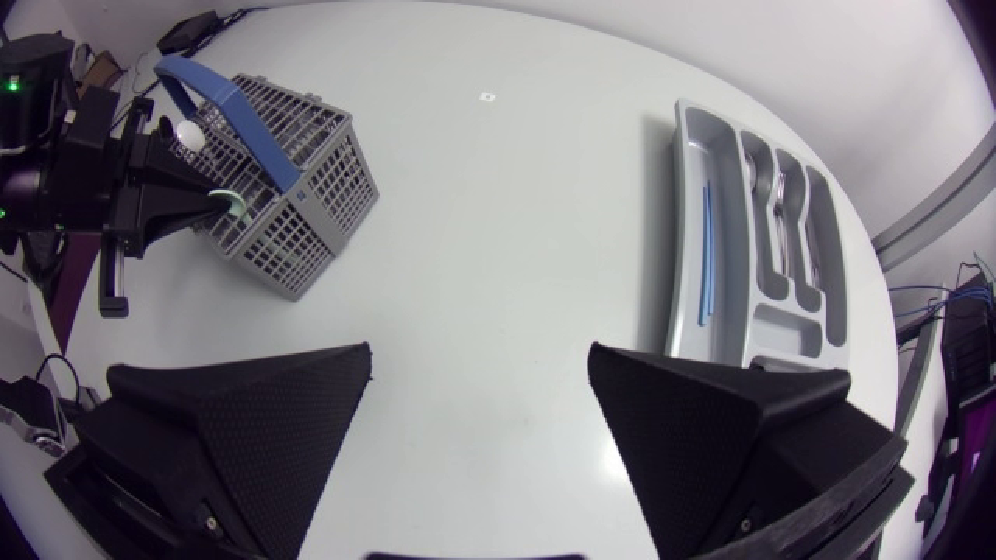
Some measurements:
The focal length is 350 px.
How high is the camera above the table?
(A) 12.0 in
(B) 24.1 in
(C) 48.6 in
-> A
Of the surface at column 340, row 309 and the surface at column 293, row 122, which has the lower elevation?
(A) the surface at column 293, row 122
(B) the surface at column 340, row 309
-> B
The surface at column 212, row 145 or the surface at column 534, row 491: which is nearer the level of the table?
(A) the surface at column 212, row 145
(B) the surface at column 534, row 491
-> B
